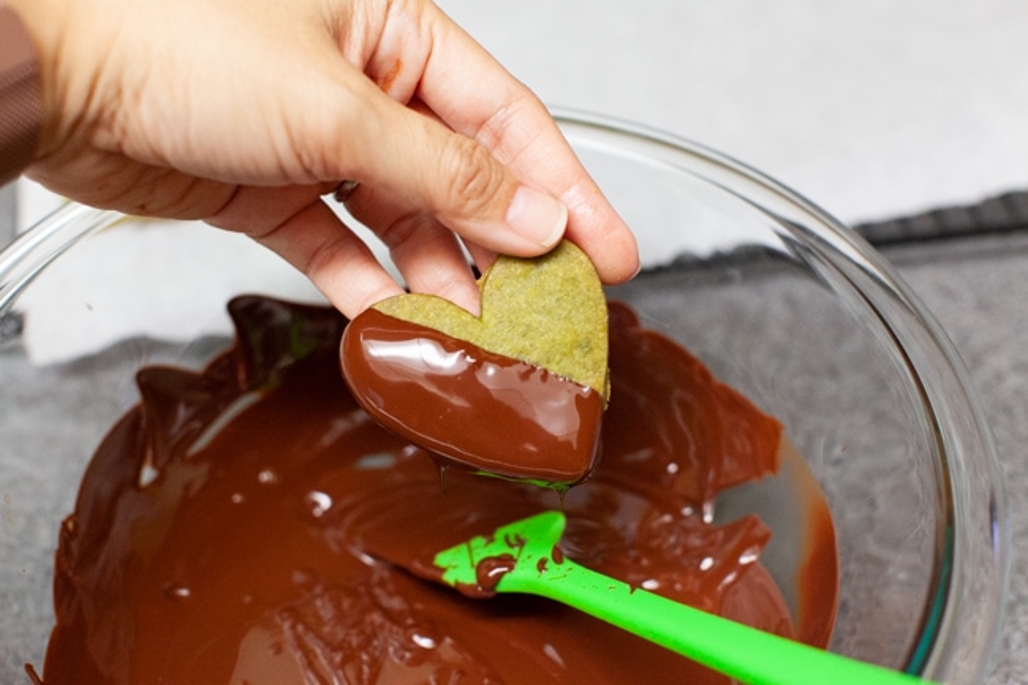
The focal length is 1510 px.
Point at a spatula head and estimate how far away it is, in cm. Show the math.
Position in the image: (503, 554)
Endpoints: (442, 579), (563, 530)
Span in the image = sqrt((563 - 442)^2 + (579 - 530)^2) = 131 px
True span ≈ 3.3 cm
Distance from the camera = focal length * true span / span in the image = 1510 * 3.3 / 131 = 38.0 cm
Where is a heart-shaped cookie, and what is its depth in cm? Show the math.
Position in the image: (494, 369)
Endpoints: (345, 375), (604, 366)
Span in the image = sqrt((604 - 345)^2 + (375 - 366)^2) = 259 px
True span ≈ 5.9 cm
Distance from the camera = focal length * true span / span in the image = 1510 * 5.9 / 259 = 34.4 cm
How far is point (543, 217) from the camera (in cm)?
34.9
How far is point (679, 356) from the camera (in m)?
0.41
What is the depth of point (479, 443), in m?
0.34
